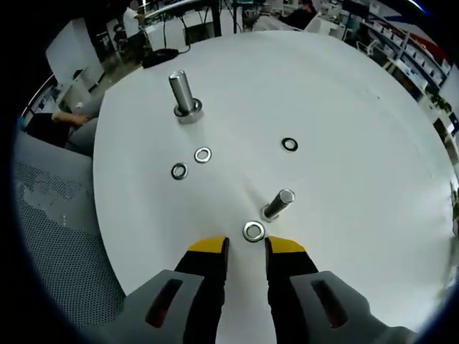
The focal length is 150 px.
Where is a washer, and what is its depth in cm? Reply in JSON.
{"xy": [253, 231], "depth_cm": 12.6}
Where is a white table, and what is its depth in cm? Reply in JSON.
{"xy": [345, 107], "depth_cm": 19.8}
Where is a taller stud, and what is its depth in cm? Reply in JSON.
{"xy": [183, 92], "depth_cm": 14.0}
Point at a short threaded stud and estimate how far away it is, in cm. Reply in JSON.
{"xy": [278, 204], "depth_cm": 8.4}
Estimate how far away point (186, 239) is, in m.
0.12
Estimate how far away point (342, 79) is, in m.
0.25
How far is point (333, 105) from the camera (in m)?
0.20
